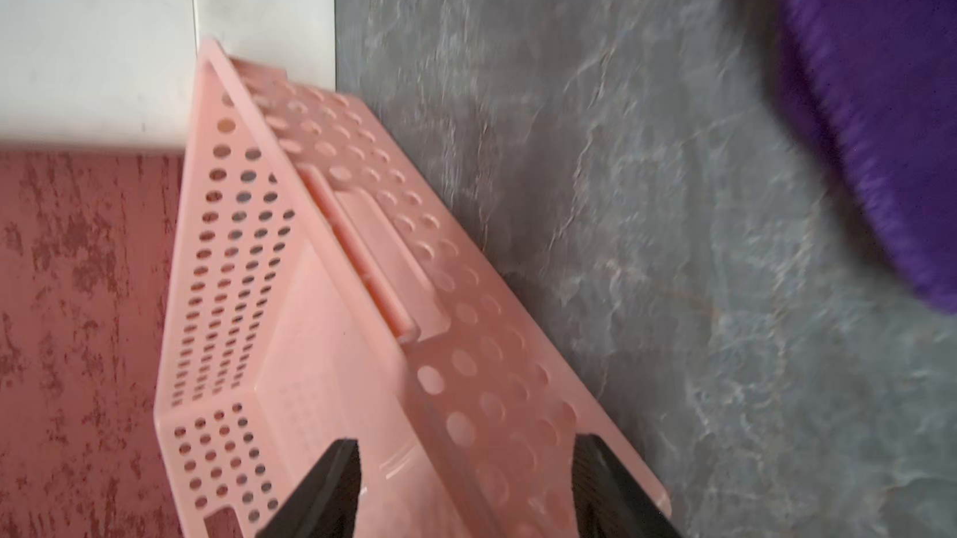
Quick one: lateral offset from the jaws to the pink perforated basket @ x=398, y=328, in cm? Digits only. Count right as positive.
-2.1
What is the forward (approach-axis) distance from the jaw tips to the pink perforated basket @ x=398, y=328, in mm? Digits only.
30
